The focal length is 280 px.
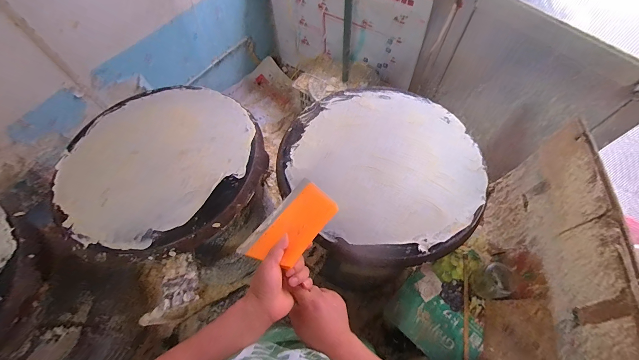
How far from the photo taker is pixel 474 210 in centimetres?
79.1

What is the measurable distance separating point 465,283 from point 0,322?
1.285 m

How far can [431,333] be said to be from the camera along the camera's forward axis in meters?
0.855

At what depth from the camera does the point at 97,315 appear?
103.9 cm

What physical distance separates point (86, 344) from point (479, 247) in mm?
1464

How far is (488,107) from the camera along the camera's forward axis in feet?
4.519

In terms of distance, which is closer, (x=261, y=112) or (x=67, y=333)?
(x=67, y=333)

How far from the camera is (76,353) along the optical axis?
39.41 inches

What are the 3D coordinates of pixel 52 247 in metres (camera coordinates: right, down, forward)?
(-0.760, 0.191, 0.796)

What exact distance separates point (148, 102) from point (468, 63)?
1.415 metres

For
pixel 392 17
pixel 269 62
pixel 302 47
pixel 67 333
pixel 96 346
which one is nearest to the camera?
pixel 67 333

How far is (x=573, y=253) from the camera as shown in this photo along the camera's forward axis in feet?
2.223

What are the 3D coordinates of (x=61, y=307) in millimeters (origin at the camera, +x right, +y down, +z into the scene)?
(-778, 384, 844)

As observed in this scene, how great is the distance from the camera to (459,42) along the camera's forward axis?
1.328 m

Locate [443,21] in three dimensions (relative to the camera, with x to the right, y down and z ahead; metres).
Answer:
(0.582, -0.741, 1.307)

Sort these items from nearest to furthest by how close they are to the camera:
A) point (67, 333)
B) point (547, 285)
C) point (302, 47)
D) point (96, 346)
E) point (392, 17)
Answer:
point (547, 285) → point (67, 333) → point (96, 346) → point (392, 17) → point (302, 47)

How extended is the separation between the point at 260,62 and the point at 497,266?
2.002 metres

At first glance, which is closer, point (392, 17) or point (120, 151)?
point (120, 151)

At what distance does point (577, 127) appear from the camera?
73.7 cm

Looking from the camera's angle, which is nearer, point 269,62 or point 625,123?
point 625,123

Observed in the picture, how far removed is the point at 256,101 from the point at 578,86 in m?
1.730

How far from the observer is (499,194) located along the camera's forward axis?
1008 millimetres

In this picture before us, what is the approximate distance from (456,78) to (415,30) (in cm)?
32.1
